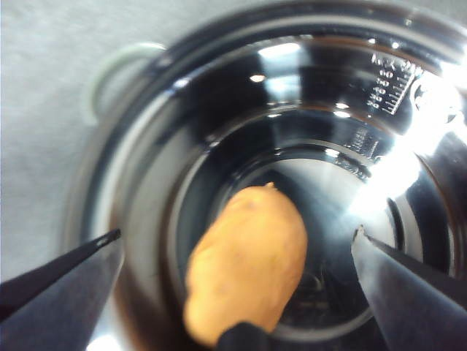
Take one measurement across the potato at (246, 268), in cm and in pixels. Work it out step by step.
Actual size ≈ 5.9 cm
Opposite edges: (198, 243), (292, 293)
Apparent size = sqrt((292 - 198)^2 + (293 - 243)^2) = 106 px
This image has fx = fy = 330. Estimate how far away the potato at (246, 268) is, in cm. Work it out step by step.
Depth = focal length * actual size / apparent size = 330 * 5.9 / 106 = 18.4 cm
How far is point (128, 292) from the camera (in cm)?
17.1
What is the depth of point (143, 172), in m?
0.193
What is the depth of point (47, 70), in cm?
37.6
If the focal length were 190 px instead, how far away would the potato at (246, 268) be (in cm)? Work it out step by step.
Depth = focal length * actual size / apparent size = 190 * 5.9 / 106 = 10.6 cm
